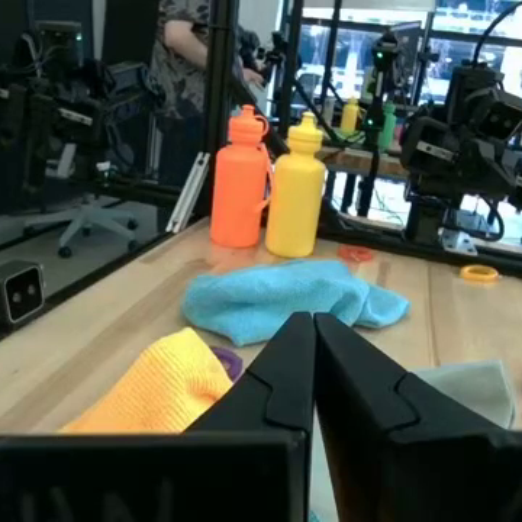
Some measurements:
<question>Lateral offset direction of the cloth @ (241, 303) relative to the TCP: left or right?</question>
<answer>left</answer>
<question>After a 100 mm push forward along its pointing axis, is the end effector still shy of the cloth @ (241, 303)?</question>
<answer>yes</answer>
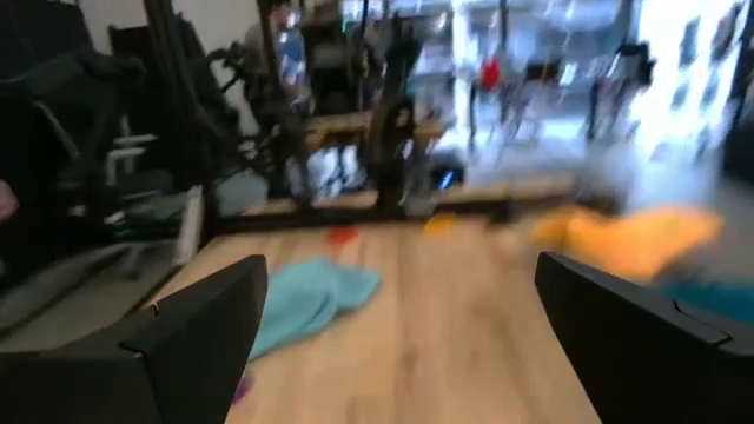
<question>Lateral offset direction of the teal cloth @ (318, 289) relative to the TCP: left or right?</question>
<answer>left</answer>
<question>After a 100 mm push forward along its pointing axis, is the end effector still shy of the teal cloth @ (318, 289)?</question>
<answer>yes</answer>
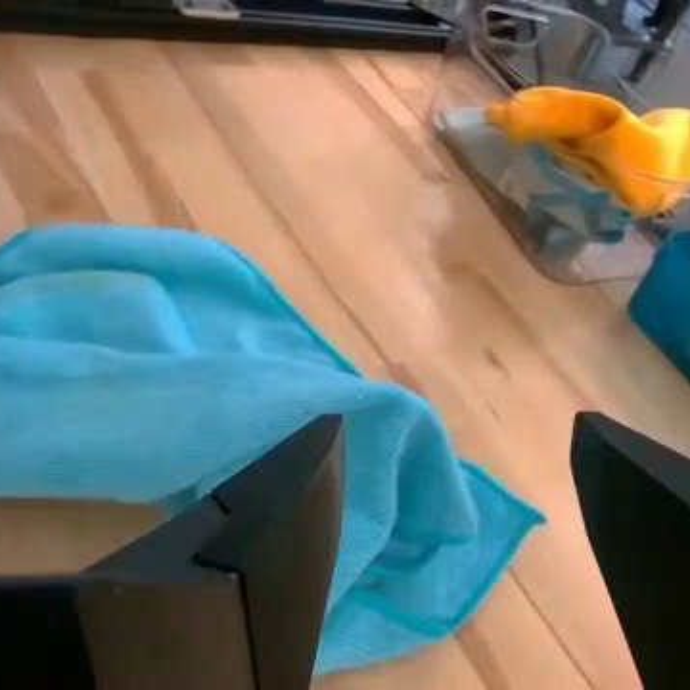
<question>Lateral offset direction of the orange cloth @ (648, 154) relative to the TCP: left or right?</question>
<answer>right</answer>
<question>After a 450 mm push forward along its pointing axis, is the end effector still shy of the orange cloth @ (648, 154)?</question>
<answer>no</answer>
